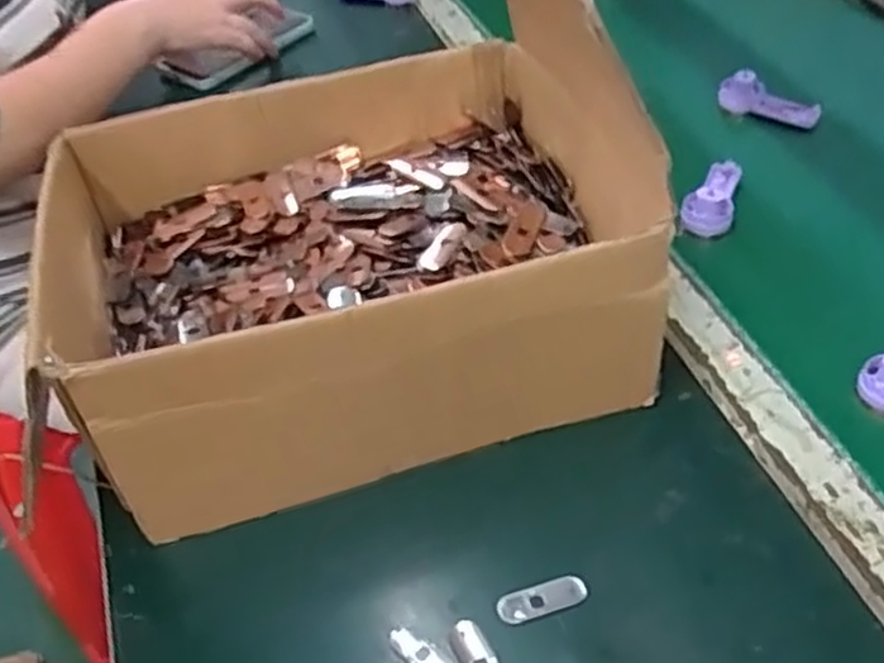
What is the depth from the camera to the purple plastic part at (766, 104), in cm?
84.3
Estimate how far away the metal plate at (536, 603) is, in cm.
51.4
